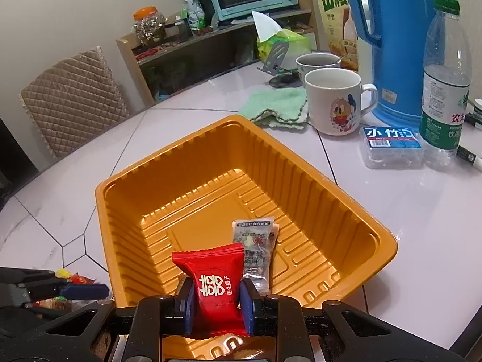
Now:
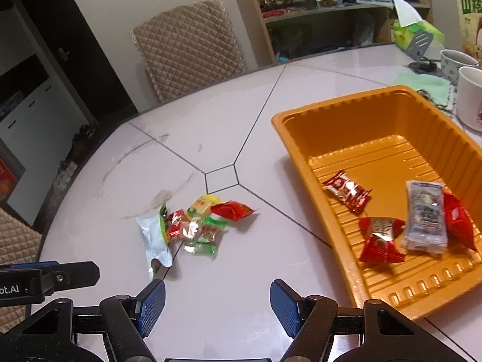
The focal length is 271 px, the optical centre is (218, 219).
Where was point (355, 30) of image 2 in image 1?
[237, 51]
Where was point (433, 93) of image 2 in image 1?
[283, 108]
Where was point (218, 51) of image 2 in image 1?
[101, 101]
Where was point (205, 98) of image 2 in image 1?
[72, 163]
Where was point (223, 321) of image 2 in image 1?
out of view
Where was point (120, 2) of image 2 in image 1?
[10, 64]
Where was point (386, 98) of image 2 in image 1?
[214, 134]
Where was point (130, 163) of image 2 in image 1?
[13, 241]
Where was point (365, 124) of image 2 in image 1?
[193, 169]
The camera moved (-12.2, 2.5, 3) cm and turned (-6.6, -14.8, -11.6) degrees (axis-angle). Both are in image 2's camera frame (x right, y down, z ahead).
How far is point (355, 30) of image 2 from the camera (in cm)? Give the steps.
Match in image 1: (237, 51)
Lens distortion: too large to triangulate
Estimated depth ≈ 100.9 cm
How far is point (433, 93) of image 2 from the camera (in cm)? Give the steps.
Match in image 1: (283, 108)
Lens distortion: too large to triangulate
Estimated depth ≈ 30.9 cm
